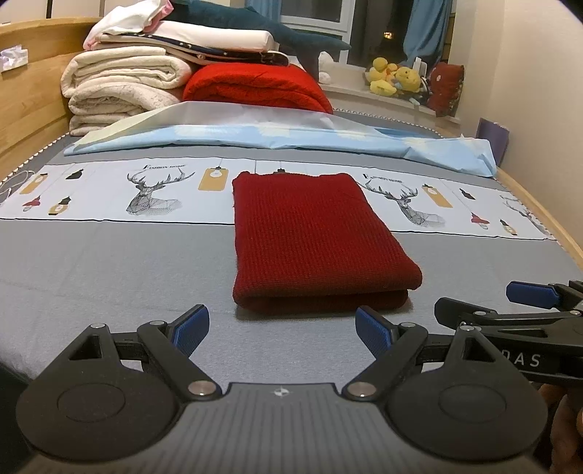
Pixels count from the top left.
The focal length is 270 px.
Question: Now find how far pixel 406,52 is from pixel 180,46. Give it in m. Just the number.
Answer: 1.728

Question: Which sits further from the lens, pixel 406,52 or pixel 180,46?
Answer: pixel 406,52

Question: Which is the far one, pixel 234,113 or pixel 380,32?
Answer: pixel 380,32

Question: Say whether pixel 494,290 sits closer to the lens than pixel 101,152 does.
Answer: yes

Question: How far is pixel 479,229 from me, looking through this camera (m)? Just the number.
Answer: 0.587

